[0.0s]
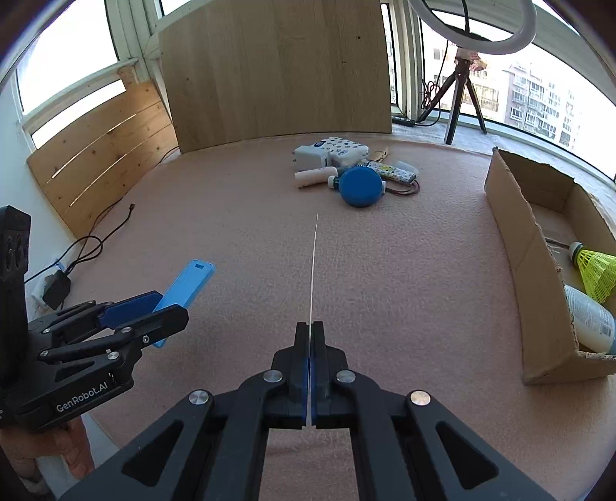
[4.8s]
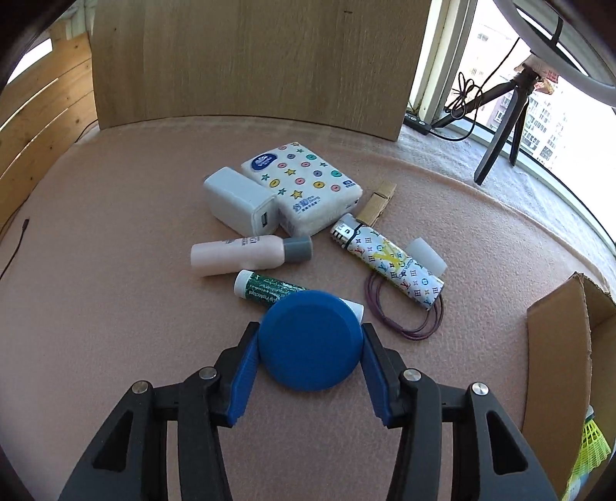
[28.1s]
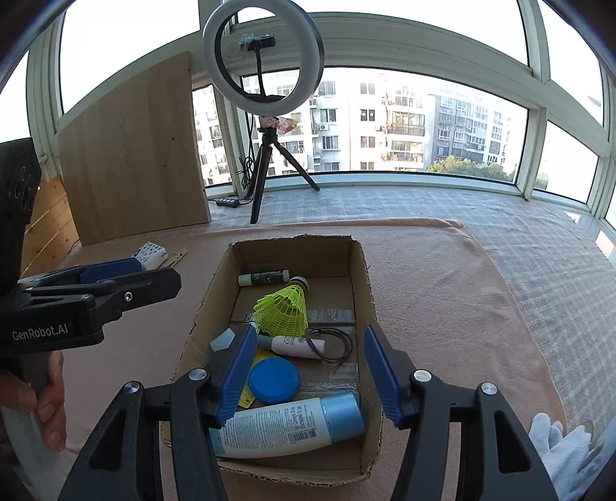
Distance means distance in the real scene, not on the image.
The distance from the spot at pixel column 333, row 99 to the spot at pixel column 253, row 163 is 9.9 inches.
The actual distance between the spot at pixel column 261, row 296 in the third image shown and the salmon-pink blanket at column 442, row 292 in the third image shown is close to 9.7 inches.
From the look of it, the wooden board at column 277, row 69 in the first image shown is 14.0 inches from the camera.
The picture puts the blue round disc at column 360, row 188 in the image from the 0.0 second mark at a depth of 9.7 inches.
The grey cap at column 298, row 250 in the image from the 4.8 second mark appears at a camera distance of 5.6 inches.
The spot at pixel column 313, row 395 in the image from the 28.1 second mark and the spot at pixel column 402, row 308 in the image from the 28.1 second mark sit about 6.0 inches from each other.
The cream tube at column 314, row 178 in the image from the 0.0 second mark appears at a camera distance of 11.3 inches.
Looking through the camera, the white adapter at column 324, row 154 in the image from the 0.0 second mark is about 11.4 inches away.
